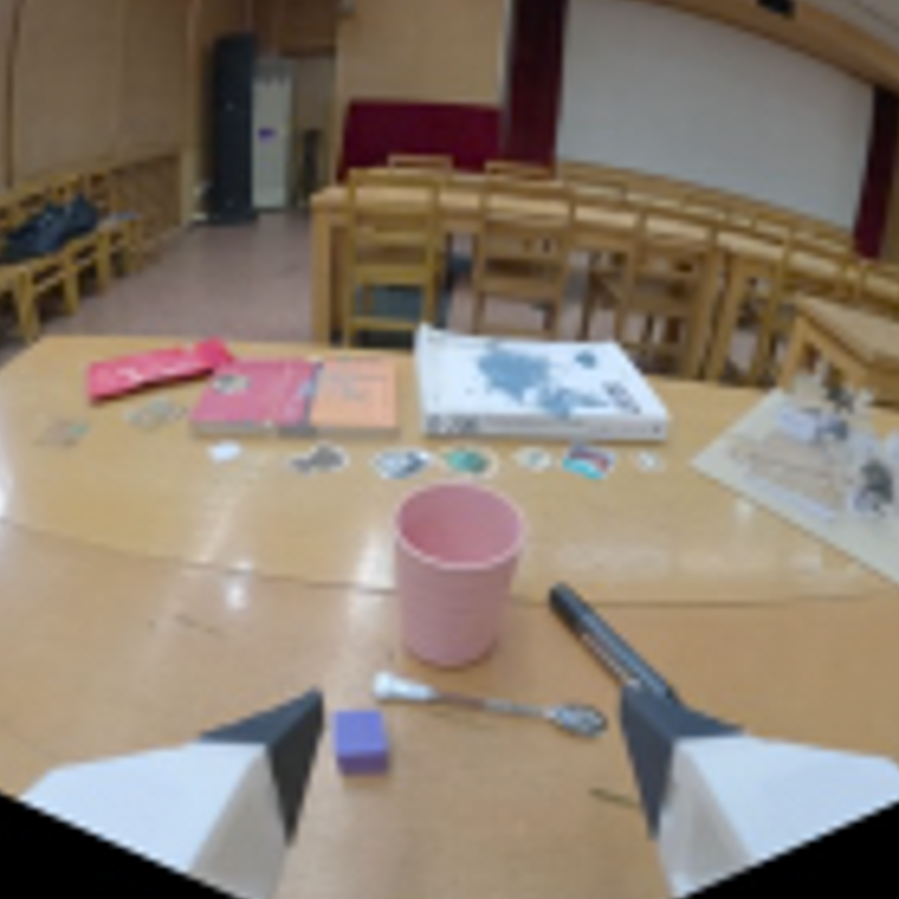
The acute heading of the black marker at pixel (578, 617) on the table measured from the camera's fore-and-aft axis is 37°.
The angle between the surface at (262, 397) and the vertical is 89°.
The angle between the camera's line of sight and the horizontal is 32°.
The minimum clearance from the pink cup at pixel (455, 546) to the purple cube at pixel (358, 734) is 0.061 m.
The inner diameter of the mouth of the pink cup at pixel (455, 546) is 0.075 m.
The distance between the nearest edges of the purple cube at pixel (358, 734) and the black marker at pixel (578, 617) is 0.155 m.
